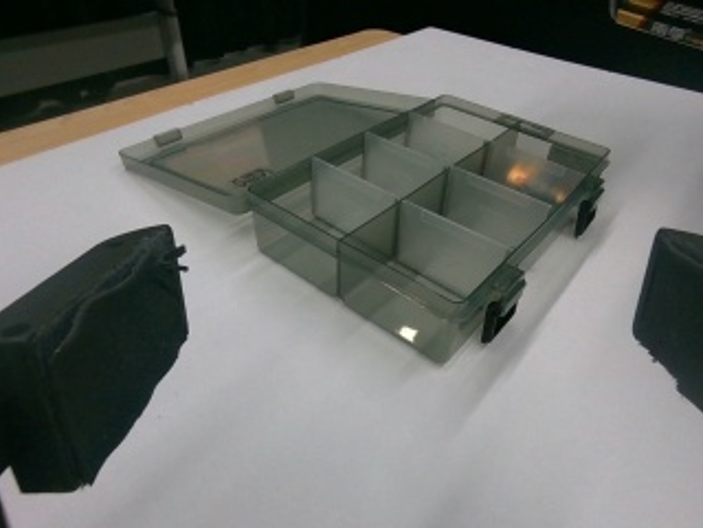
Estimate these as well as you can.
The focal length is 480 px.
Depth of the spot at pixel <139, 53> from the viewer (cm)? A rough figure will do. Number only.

179

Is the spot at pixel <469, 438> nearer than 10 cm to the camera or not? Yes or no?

No.

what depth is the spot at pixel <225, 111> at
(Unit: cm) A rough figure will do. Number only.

43

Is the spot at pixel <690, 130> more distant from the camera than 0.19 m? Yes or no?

Yes.

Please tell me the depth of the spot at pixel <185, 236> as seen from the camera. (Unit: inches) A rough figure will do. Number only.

11

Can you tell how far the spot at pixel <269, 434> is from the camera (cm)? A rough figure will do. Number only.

19

